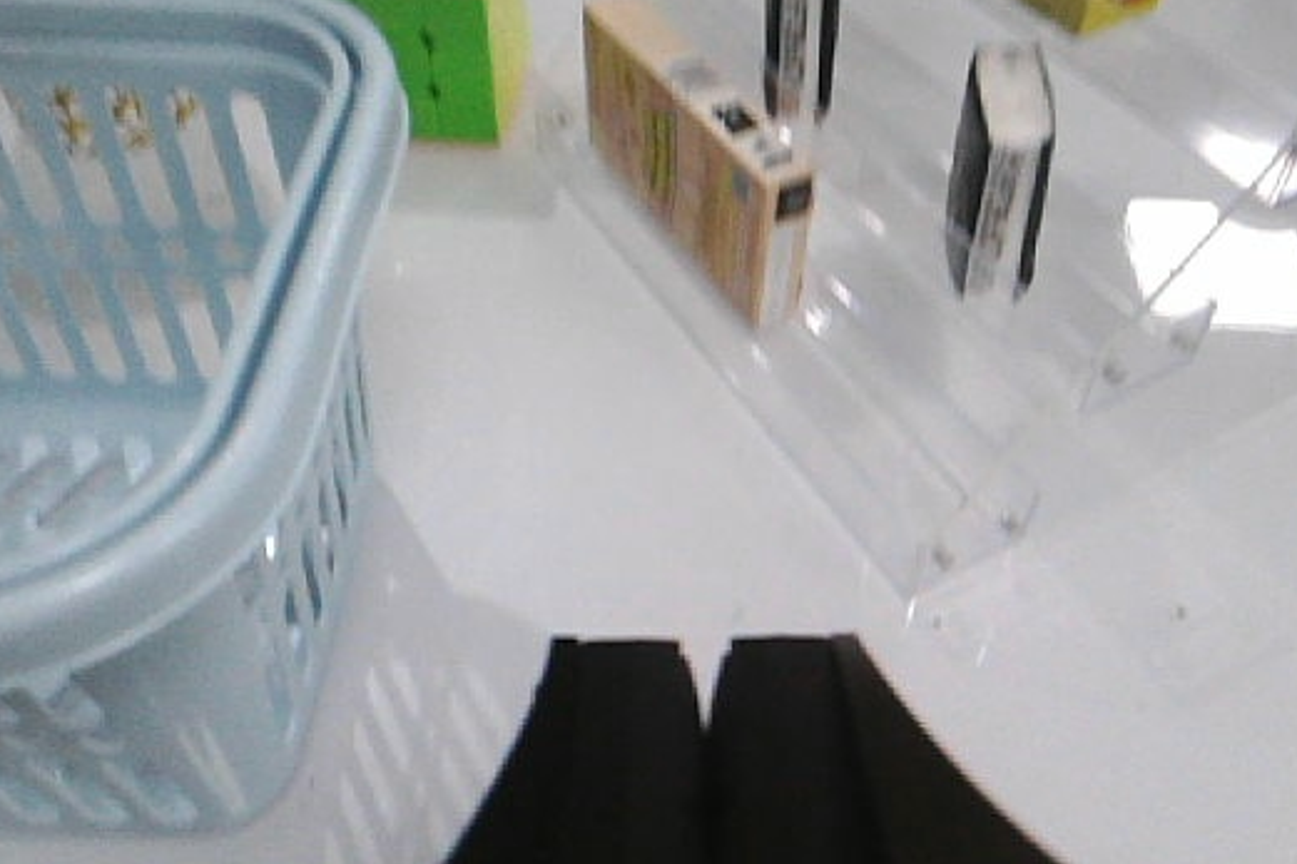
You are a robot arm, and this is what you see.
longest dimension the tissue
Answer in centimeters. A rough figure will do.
8 centimeters
